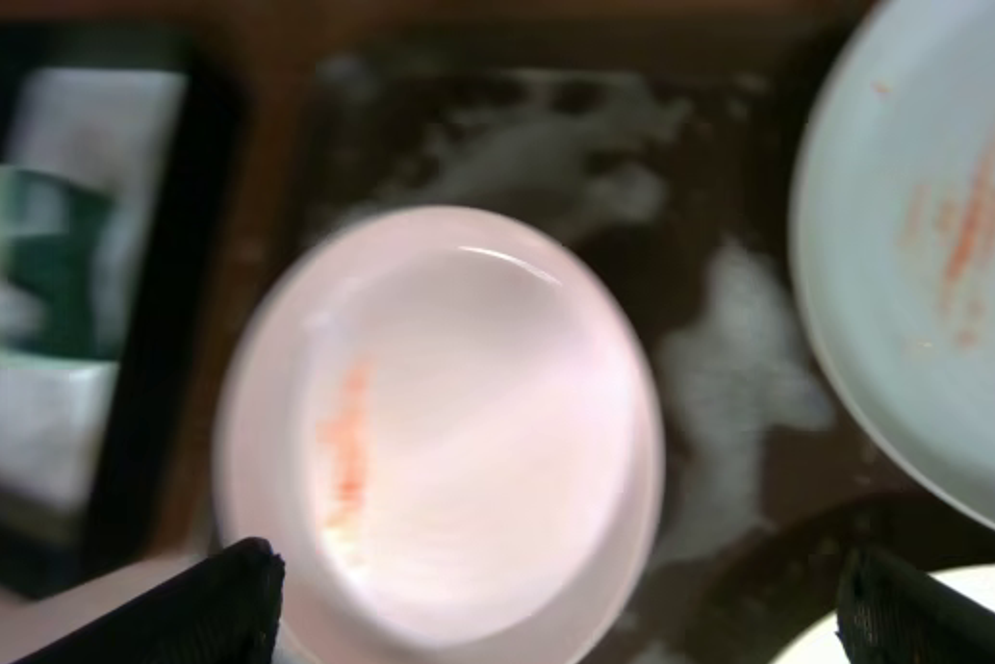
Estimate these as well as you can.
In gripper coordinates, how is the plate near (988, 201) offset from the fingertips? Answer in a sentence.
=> To land the fingertips on the plate near (988, 201), translate the gripper 12.8 cm to the right, 3.4 cm up and 11.4 cm forward.
